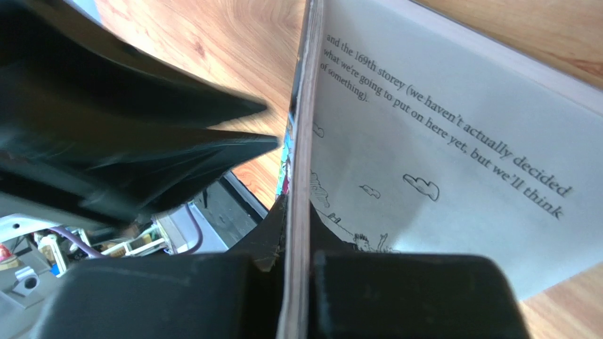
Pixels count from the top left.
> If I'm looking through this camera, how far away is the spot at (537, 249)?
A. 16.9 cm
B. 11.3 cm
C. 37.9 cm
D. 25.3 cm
B
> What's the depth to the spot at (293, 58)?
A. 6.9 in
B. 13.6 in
A
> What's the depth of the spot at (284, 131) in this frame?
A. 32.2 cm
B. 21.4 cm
B
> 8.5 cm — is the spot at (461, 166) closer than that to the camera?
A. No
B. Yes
A
